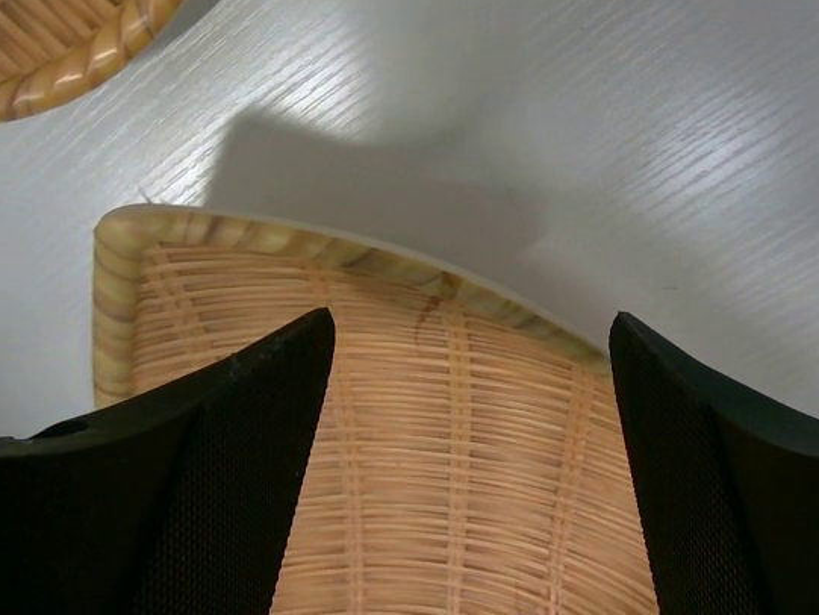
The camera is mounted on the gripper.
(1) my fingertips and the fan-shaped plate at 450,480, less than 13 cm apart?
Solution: Yes
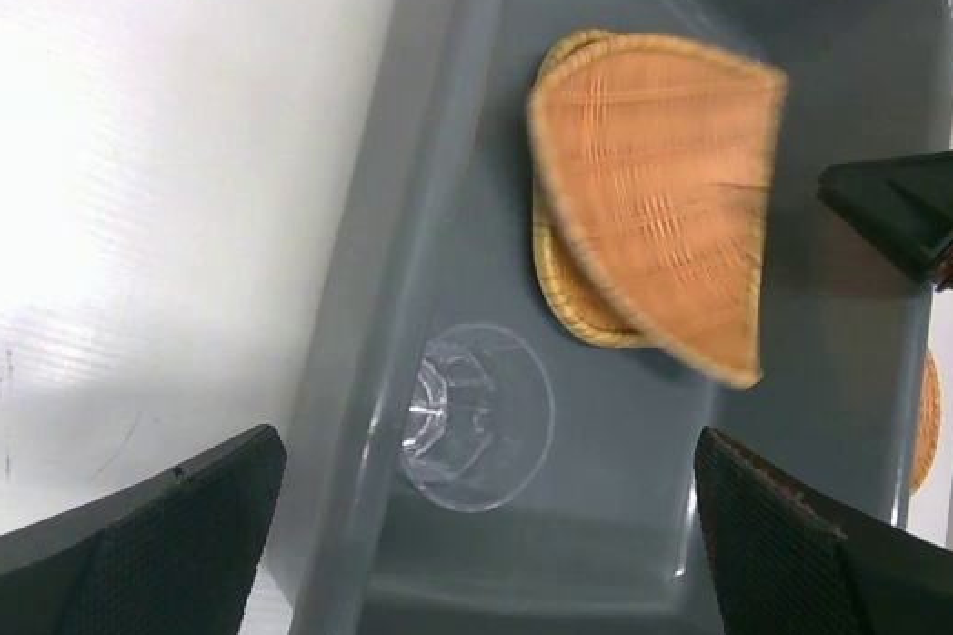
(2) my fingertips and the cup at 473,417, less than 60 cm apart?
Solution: Yes
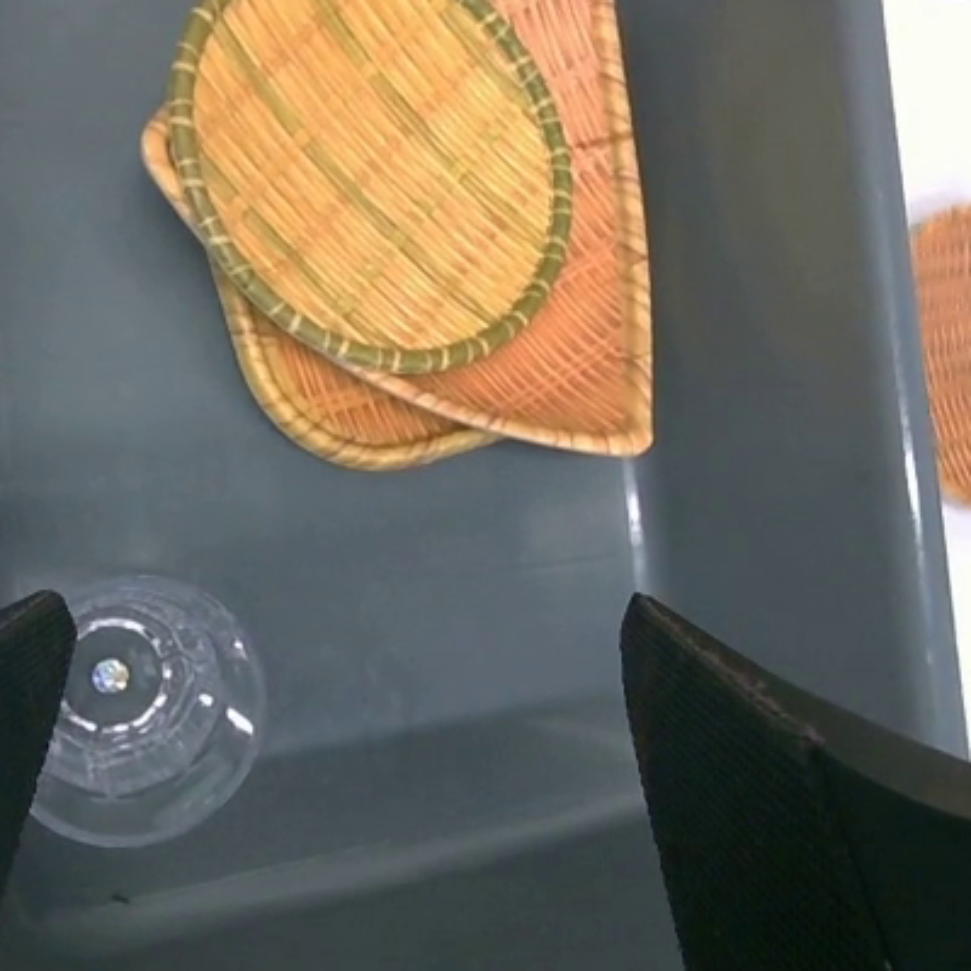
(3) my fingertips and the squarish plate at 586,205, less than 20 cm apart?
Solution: No
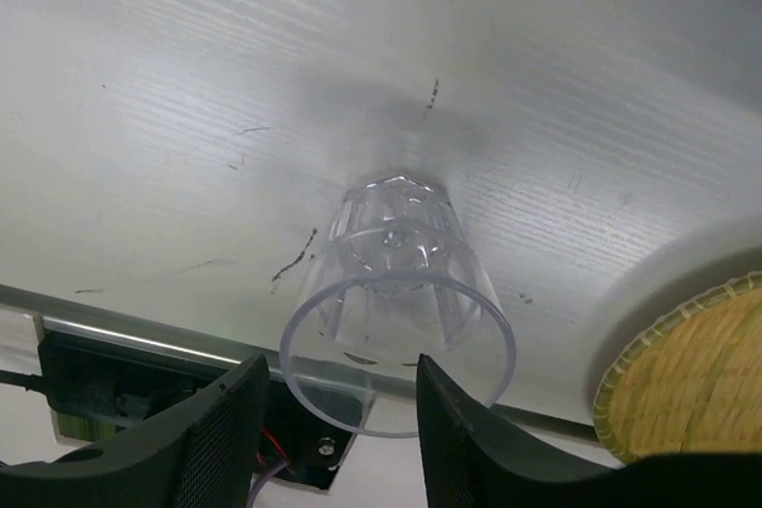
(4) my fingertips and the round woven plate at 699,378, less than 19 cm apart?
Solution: No
